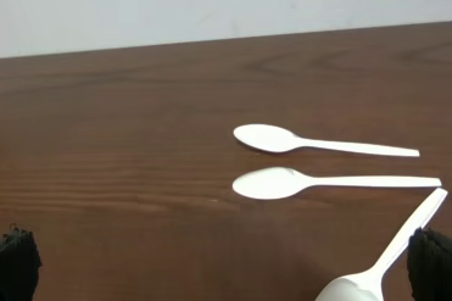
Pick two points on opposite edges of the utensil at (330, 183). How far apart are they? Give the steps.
Actual span ≈ 17.0 cm
Edges: (233, 183), (440, 183)
Span in the image = 440 - 233 = 207 px
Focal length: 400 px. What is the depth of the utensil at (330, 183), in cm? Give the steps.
Distance from the camera = focal length × actual span / span in the image = 400 × 17.0 / 207 = 32.9 cm
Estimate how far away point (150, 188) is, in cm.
35.7
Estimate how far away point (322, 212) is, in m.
0.310
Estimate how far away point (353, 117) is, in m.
0.406
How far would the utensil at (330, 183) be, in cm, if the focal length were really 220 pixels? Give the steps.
Distance from the camera = focal length × actual span / span in the image = 220 × 17.0 / 207 = 18.1 cm
